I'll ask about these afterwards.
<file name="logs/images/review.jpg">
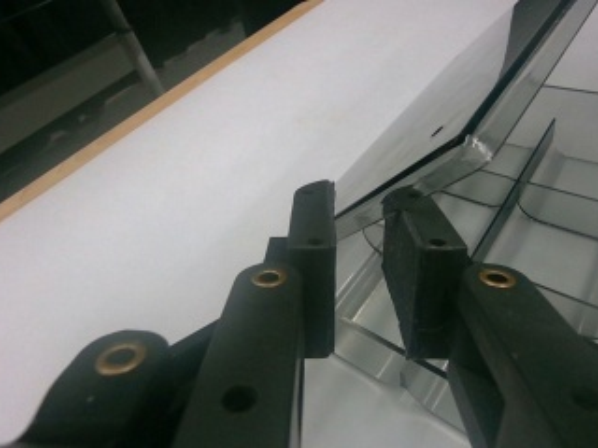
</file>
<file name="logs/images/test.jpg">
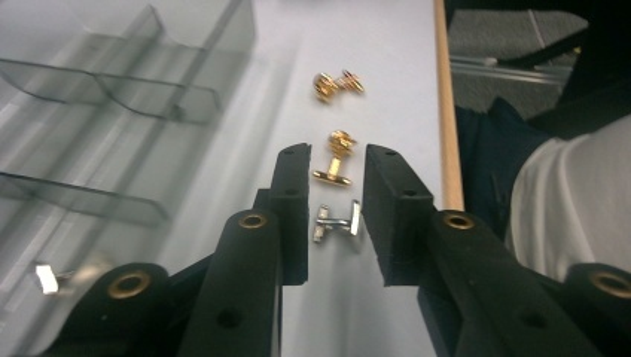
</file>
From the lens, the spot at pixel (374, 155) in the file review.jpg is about 28 cm away.
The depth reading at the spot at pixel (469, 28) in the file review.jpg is 39 cm.
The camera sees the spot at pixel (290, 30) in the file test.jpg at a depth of 21 cm.
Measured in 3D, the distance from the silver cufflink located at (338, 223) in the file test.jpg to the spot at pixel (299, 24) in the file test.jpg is 15 cm.
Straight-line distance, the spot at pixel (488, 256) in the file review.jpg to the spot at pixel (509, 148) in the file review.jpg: 9 cm.
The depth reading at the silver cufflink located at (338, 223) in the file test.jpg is 14 cm.
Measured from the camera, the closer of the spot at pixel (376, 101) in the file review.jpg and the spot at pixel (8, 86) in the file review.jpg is the spot at pixel (376, 101) in the file review.jpg.
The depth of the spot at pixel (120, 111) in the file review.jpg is 194 cm.
